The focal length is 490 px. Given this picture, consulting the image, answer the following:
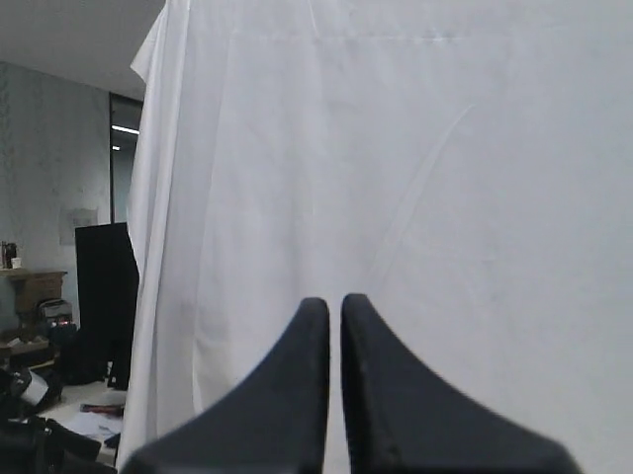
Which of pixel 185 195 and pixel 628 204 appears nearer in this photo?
pixel 628 204

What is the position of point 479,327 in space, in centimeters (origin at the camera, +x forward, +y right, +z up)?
(76.0, 25.4, -17.1)

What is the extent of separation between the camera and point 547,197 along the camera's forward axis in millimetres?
744

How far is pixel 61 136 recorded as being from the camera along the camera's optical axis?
515.9 centimetres

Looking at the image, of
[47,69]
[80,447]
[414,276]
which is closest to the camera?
[80,447]

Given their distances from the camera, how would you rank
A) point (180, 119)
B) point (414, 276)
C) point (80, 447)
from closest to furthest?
point (80, 447), point (414, 276), point (180, 119)

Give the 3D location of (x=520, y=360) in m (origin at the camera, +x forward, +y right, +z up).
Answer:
(0.727, 0.303, -0.213)

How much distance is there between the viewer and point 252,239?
0.96 meters

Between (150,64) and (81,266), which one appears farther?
(81,266)

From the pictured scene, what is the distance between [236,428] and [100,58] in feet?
17.19

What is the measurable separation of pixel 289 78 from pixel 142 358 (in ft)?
2.15

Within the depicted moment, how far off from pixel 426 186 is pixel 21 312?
16.956 ft

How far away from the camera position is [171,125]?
1008mm

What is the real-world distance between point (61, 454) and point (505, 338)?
2.039ft

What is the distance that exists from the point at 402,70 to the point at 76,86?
5295mm

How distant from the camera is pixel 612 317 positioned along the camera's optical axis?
2.251 feet

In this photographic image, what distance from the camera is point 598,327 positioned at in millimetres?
692

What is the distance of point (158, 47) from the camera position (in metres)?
1.02

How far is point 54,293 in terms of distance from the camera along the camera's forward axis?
5005 millimetres

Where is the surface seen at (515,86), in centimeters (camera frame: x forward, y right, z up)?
(78.6, 32.0, 21.0)

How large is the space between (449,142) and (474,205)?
11.6 cm

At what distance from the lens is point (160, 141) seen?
1.02m

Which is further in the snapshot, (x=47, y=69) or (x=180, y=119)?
(x=47, y=69)
